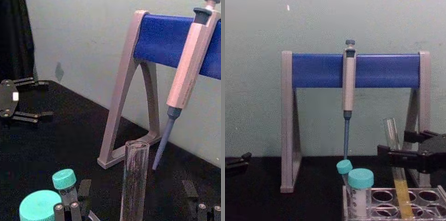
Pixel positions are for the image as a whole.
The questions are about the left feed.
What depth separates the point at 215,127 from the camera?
41.0 cm

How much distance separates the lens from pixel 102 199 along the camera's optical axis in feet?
1.14

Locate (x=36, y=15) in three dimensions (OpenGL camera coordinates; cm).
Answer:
(-27.8, 35.9, -86.8)

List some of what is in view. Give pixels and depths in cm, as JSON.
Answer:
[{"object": "tube", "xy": [133, 187], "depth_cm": 14.1}]

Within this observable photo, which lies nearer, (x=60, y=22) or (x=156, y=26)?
(x=156, y=26)

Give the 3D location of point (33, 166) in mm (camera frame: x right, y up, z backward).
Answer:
(-145, -107, -426)

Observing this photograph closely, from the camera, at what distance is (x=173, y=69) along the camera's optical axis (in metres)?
0.45

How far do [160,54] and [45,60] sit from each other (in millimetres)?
692

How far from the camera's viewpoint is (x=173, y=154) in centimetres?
45.5

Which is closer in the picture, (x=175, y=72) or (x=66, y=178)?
(x=66, y=178)

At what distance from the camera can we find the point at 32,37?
0.95 m

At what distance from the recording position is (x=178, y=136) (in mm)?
480

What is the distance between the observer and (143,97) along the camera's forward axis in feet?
1.78

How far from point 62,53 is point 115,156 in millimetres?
498

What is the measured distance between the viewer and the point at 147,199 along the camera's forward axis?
1.137 ft

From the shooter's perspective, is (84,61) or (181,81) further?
(84,61)

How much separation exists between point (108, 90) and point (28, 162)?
0.30 meters

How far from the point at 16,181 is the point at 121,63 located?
0.27 meters
